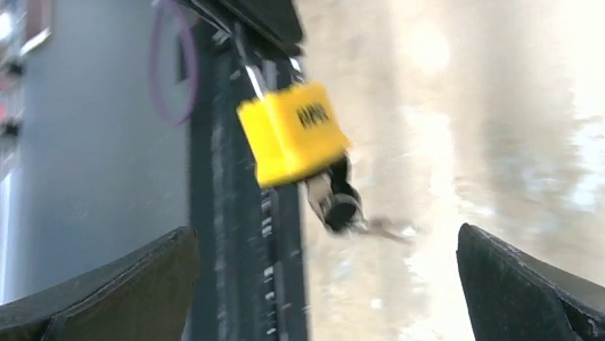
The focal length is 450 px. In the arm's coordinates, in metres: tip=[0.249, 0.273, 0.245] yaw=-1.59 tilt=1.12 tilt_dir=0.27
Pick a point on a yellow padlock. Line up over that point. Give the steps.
Yellow padlock: pixel (294, 135)
Spot straight below the gripper: (480, 247)
Error right in the picture ≈ -0.025 m
Error up in the picture ≈ 0.042 m
Picture right, in the arm's axes = (cos(yaw), sin(yaw)) = (cos(-1.59), sin(-1.59)) = (-0.019, -1.000)
Picture up, in the arm's axes = (-sin(yaw), cos(yaw)) = (1.000, -0.019)
Move = error right * picture right + error up * picture up = -0.025 * (-0.019, -1.000) + 0.042 * (1.000, -0.019) = (0.042, 0.024) m
New position = tip + move = (0.249, 0.273) + (0.042, 0.024) = (0.291, 0.297) m
Length of the move = sqrt(0.042^2 + 0.024^2) = 0.048 m
Already lined up (within 0.02 m)? 0.048 >= 0.02, so no
